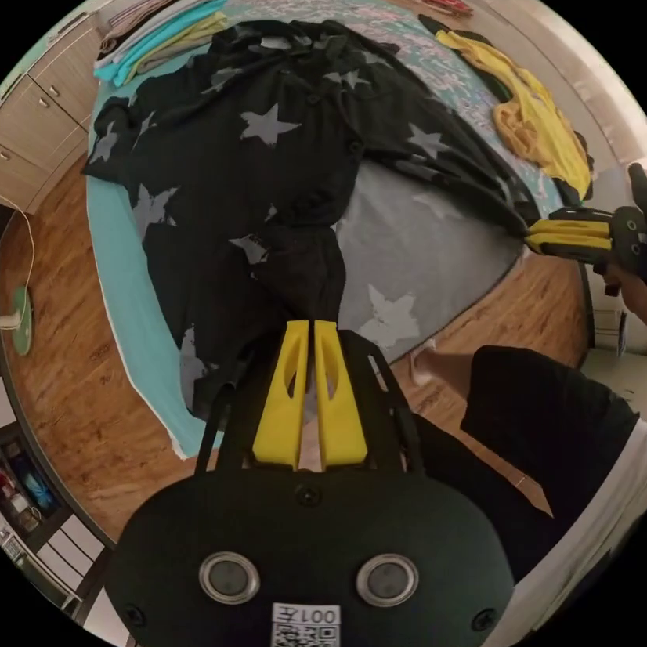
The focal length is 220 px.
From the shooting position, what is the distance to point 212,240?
0.747 ft

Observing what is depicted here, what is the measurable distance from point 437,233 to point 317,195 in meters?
0.154

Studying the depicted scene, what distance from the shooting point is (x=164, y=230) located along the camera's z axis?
219 millimetres

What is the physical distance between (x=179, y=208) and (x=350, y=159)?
22.5cm

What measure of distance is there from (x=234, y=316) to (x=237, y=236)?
3.63 inches

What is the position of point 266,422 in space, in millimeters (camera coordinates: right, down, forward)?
(-19, 34, 69)

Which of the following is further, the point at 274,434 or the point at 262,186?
the point at 262,186

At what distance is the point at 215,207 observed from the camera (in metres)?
0.226

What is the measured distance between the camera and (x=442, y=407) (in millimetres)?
974

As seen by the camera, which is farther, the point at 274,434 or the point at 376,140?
the point at 376,140

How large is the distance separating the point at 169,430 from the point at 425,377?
871 mm

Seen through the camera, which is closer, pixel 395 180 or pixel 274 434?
pixel 274 434

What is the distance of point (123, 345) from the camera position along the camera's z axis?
8.47 inches

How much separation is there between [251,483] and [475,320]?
1211 mm

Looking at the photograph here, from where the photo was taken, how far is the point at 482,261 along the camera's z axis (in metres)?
0.256

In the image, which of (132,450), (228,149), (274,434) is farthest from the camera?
(132,450)

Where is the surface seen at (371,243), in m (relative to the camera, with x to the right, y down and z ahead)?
(0.055, -0.090, 0.237)

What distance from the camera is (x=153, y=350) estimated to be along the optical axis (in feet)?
0.732

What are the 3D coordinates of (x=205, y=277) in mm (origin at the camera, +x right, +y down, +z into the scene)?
(-134, -53, 227)

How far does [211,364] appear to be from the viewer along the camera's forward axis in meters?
0.226

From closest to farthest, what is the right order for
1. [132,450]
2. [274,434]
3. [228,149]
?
[274,434] < [228,149] < [132,450]

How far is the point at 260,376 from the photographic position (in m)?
0.087

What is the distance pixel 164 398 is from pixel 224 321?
13.9 centimetres
